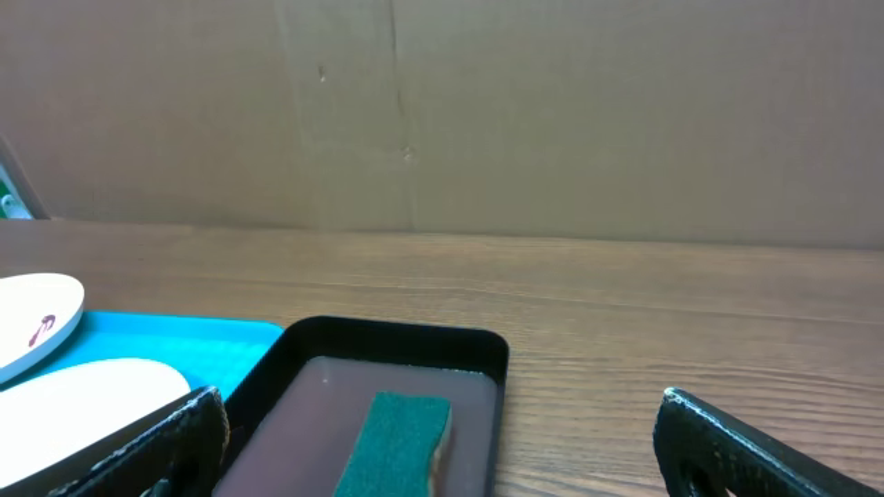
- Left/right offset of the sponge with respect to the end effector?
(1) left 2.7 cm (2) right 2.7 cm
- (1) left 2.7 cm
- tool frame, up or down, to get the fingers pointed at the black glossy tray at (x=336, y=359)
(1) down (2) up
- (1) down
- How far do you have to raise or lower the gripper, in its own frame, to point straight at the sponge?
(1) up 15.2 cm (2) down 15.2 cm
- (2) down 15.2 cm
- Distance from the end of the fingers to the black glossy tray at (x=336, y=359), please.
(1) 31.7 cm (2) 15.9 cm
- (1) 31.7 cm
